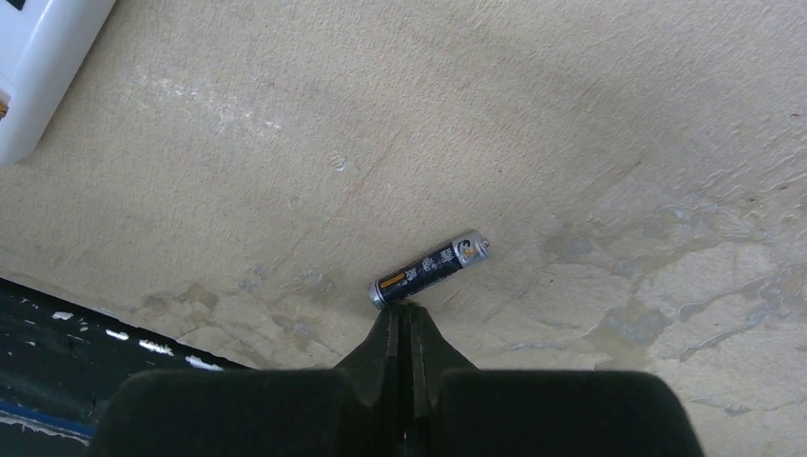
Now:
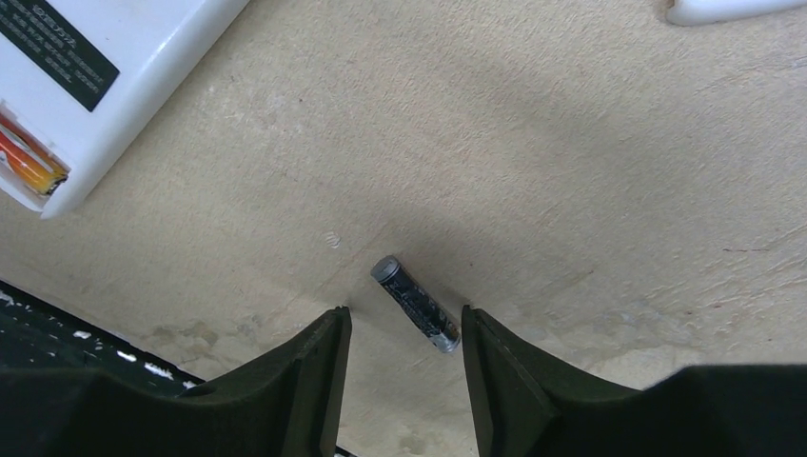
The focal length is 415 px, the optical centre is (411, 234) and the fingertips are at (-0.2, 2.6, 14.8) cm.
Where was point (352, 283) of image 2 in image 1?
[365, 212]
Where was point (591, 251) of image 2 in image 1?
[637, 137]
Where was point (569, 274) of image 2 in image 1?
[613, 169]
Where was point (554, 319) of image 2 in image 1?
[598, 226]
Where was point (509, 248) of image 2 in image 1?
[543, 144]
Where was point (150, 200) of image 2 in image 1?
[117, 139]
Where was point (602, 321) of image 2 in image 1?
[653, 222]
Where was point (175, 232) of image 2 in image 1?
[152, 176]
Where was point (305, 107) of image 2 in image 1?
out of view
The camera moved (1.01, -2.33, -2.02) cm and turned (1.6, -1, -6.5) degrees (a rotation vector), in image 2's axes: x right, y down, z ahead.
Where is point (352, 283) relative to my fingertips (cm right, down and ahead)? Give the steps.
Same point in image 1: (365, 212)
Lens distortion: small
Corrected for the turn = (365, 212) rotated by (-1.6, 1, 6.5) degrees = (374, 219)
Disparity in y = 219 − 283 = -64 px
Pixels from centre = 219 − 234 = -15 px
Depth = (focal length × move down − pixels from centre × move ahead) ÷ disparity = (415 × (-2.33) − (-15) × (-2.02)) ÷ (-64) = (-966.95 − 30.3) ÷ (-64) = -997.25 ÷ (-64) = 15.6 cm
Right of the camera = (x − centre x) × depth ÷ focal length = (352 − 411) × 15.6 ÷ 415 = -2.2 cm
Down from the camera = (y − centre y) × depth ÷ focal length = (283 − 234) × 15.6 ÷ 415 = 1.8 cm
Offset = (right, down, depth) − fingertips = (-2.2, 1.8, 15.6) − (-0.2, 2.6, 14.8) = (-2.0, -0.8, 0.8) cm
Between the fingers? maybe
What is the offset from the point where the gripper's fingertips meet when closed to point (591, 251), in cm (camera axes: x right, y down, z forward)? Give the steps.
Same point in image 1: (637, 137)
Lens distortion: small
Corrected for the turn = (637, 137) rotated by (-1.6, 1, 6.5) degrees = (654, 175)
Disparity in y = 175 − 251 = -76 px
Pixels from centre = 175 − 234 = -59 px
Depth = (focal length × move down − pixels from centre × move ahead) ÷ disparity = (415 × (-2.33) − (-59) × (-2.02)) ÷ (-76) = (-966.95 − 119.18) ÷ (-76) = -1086.13 ÷ (-76) = 14.3 cm
Right of the camera = (x − centre x) × depth ÷ focal length = (591 − 411) × 14.3 ÷ 415 = 6.2 cm
Down from the camera = (y − centre y) × depth ÷ focal length = (251 − 234) × 14.3 ÷ 415 = 0.6 cm
Offset = (right, down, depth) − fingertips = (6.2, 0.6, 14.3) − (-0.2, 2.6, 14.8) = (6.4, -2.0, -0.5) cm
Between the fingers? no
